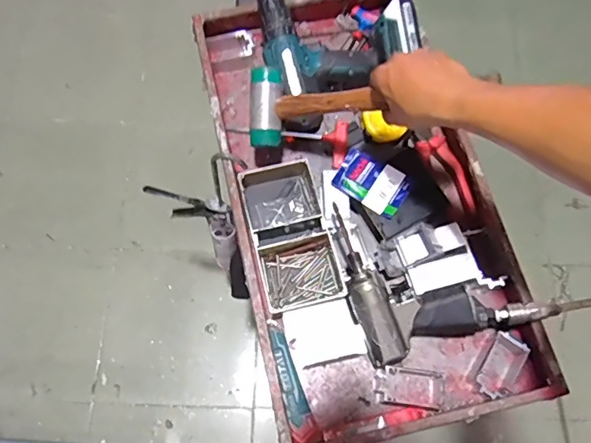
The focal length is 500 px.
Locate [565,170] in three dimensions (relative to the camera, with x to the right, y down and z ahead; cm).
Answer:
(21.5, -4.0, 40.2)

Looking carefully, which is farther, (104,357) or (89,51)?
(89,51)

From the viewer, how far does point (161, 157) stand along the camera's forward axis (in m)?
1.43

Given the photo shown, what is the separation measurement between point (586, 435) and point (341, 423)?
37.27 inches

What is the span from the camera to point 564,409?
1.29m

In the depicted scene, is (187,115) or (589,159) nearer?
(589,159)

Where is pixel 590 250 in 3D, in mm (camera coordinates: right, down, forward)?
(797, 79, 1365)

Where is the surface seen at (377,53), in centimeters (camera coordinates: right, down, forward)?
(12.3, -25.3, 75.1)

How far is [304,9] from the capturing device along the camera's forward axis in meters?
0.82

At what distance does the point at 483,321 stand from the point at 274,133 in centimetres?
36.0

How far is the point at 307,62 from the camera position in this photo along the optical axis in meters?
0.74

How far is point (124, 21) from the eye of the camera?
1.60 m

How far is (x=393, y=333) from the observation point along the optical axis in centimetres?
61.7

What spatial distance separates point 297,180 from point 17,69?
1187mm

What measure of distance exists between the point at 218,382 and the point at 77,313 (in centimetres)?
41.9

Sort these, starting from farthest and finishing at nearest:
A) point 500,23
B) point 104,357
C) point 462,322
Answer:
point 500,23
point 104,357
point 462,322

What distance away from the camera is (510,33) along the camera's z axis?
1.70 metres

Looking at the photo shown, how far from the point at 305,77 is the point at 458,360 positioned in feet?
1.49

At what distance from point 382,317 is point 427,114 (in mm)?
261

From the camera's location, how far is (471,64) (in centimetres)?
176.5

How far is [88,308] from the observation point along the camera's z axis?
51.48 inches

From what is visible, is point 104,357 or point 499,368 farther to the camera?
point 104,357

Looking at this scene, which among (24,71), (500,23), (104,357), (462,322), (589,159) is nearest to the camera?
(589,159)
